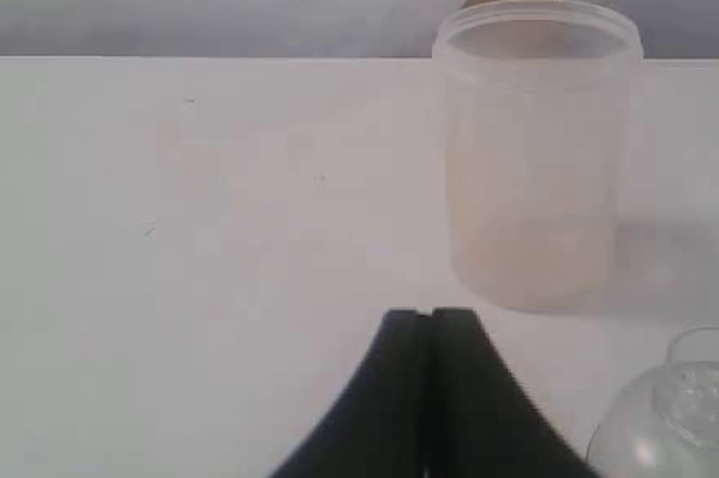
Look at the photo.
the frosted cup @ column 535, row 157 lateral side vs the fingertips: right
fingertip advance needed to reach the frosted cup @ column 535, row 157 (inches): 9.4
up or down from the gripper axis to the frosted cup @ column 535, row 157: down
